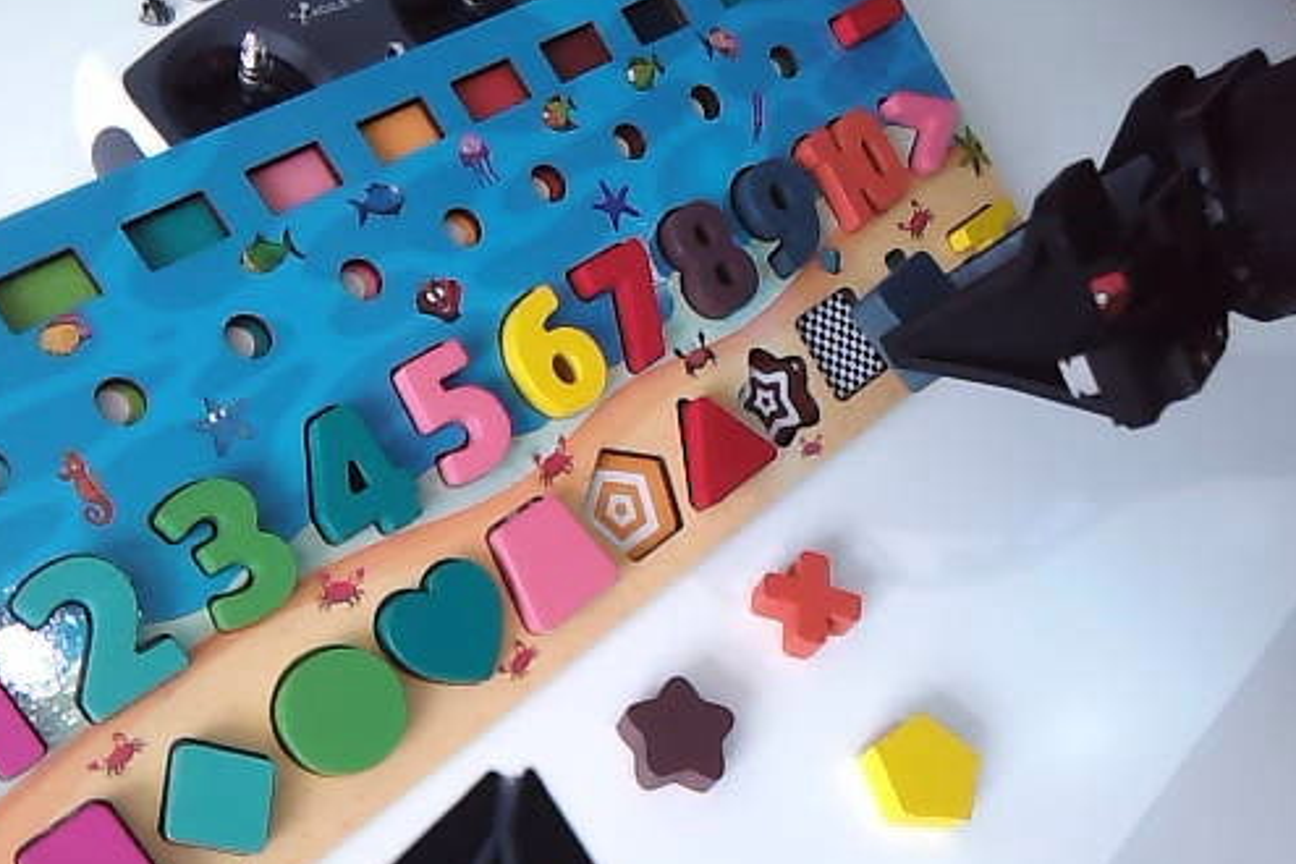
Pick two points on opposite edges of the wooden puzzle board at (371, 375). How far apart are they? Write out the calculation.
Physical size ≈ 17.7 cm
Endpoints: (196, 142), (580, 652)
Size in pixels = √((580 − 196)² + (652 − 142)²) = 638 px
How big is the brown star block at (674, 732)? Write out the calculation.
Physical size ≈ 3.2 cm
Endpoints: (618, 729), (726, 735)
Size in pixels = √((726 − 618)² + (735 − 729)²) = 108 px
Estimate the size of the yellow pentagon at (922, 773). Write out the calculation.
Physical size ≈ 3.4 cm
Endpoints: (893, 732), (958, 824)
Size in pixels = √((958 − 893)² + (824 − 732)²) = 113 px
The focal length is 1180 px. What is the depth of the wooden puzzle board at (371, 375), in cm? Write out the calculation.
Distance from the camera = focal length × physical size ÷ size in pixels = 1180 × 17.7 ÷ 638 = 32.7 cm
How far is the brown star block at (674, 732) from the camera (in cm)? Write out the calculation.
Distance from the camera = focal length × physical size ÷ size in pixels = 1180 × 3.2 ÷ 108 = 35.0 cm
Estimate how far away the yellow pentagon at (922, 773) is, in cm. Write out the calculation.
Distance from the camera = focal length × physical size ÷ size in pixels = 1180 × 3.4 ÷ 113 = 35.5 cm
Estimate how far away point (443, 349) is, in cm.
34.6
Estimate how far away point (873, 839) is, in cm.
36.9
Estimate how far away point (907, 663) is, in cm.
39.3
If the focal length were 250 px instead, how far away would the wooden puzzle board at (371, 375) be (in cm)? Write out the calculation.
Distance from the camera = focal length × physical size ÷ size in pixels = 250 × 17.7 ÷ 638 = 6.9 cm
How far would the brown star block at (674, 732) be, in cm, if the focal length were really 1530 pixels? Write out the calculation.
Distance from the camera = focal length × physical size ÷ size in pixels = 1530 × 3.2 ÷ 108 = 45.3 cm
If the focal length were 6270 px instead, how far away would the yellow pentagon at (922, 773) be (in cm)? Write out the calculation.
Distance from the camera = focal length × physical size ÷ size in pixels = 6270 × 3.4 ÷ 113 = 188.7 cm
